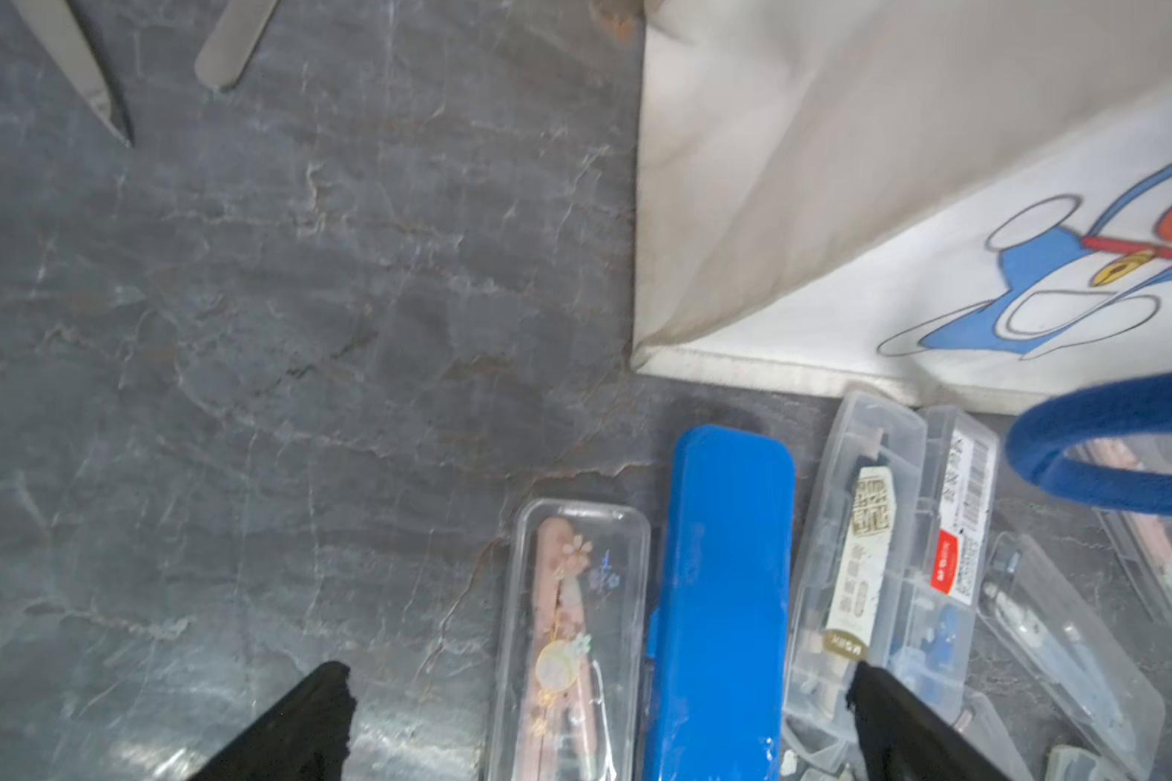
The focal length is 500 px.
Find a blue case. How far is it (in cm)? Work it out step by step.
Location: (719, 618)
Endpoints: (649, 638), (786, 647)
Span in the image = sqrt((786 - 649)^2 + (647 - 638)^2) = 137 px
Actual span ≈ 5.1 cm
Depth = focal length * actual span / span in the image = 500 * 5.1 / 137 = 18.6 cm
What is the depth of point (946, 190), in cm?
9.3
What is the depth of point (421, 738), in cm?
15.0
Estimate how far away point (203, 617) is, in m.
0.136
